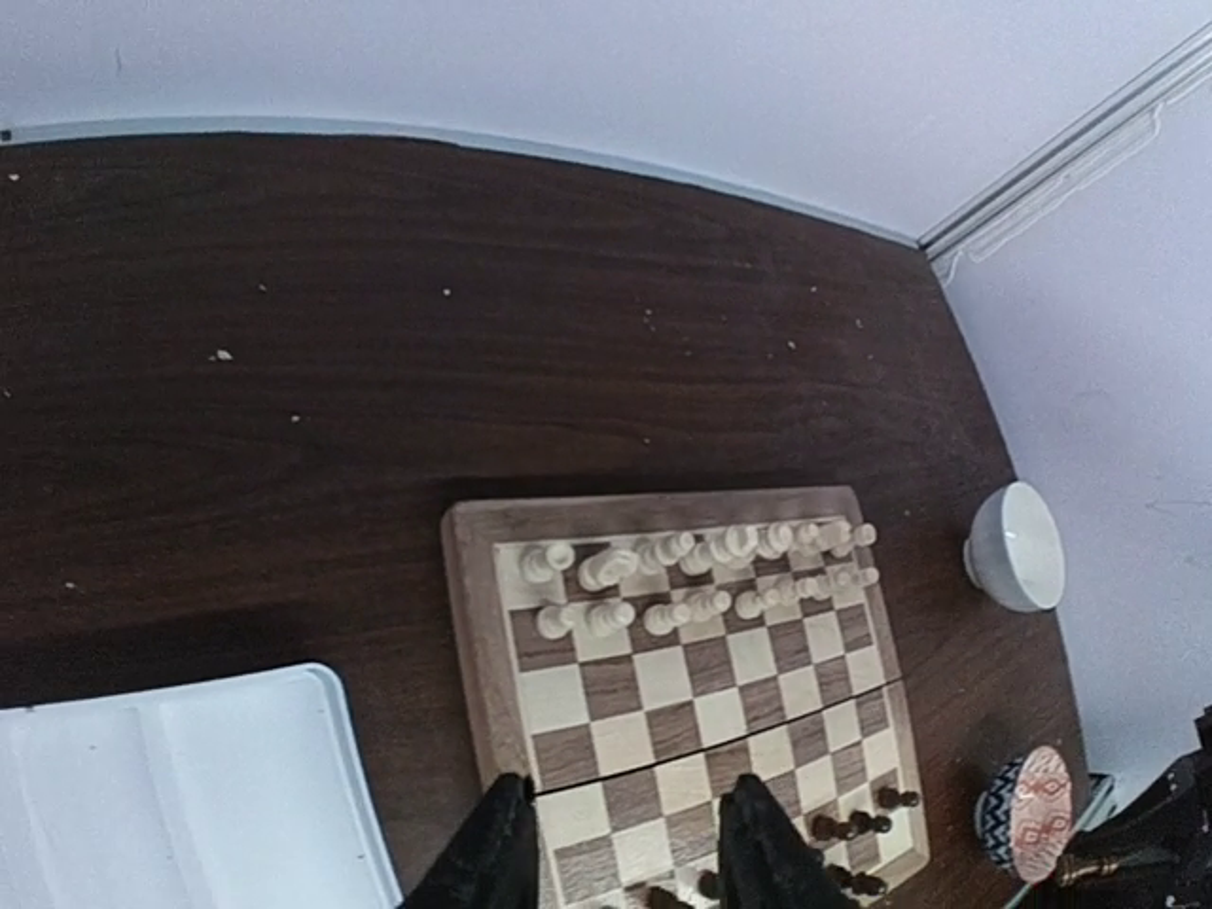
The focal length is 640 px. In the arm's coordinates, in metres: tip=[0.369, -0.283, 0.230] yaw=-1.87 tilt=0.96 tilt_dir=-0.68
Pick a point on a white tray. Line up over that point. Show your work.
White tray: at (213, 794)
Where the gripper would land: (410, 760)
Error right in the picture: about -0.092 m
Error up in the picture: about -0.028 m
Picture right, in the arm's axes = (cos(yaw), sin(yaw)) = (cos(-1.87), sin(-1.87)) = (-0.295, -0.956)
Picture up, in the arm's axes = (-sin(yaw), cos(yaw)) = (0.956, -0.295)
Move = error right * picture right + error up * picture up = -0.092 * (-0.295, -0.956) + (-0.028) * (0.956, -0.295) = (0.000, 0.096) m
New position = tip + move = (0.369, -0.283) + (0.000, 0.096) = (0.369, -0.187) m
Length of the move = sqrt(0.000^2 + 0.096^2) = 0.096 m
Lined up already (within 0.02 m)? 0.096 >= 0.02, so no
